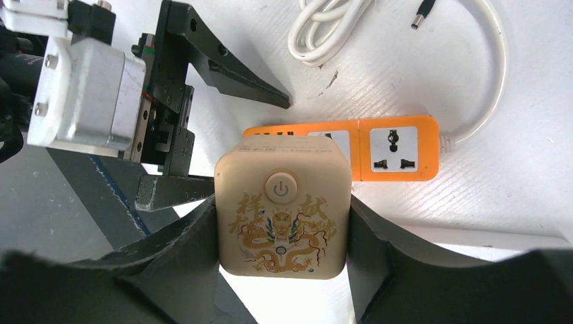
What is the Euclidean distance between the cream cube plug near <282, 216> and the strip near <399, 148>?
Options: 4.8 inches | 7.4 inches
4.8 inches
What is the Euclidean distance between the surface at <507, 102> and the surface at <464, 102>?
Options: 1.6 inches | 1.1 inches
1.1 inches
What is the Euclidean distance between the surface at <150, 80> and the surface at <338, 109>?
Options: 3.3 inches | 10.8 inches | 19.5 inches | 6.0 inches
6.0 inches
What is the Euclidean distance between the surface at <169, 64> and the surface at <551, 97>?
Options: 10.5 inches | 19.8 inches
10.5 inches
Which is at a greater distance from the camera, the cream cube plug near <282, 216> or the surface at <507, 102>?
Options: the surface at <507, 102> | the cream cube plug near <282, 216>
the surface at <507, 102>
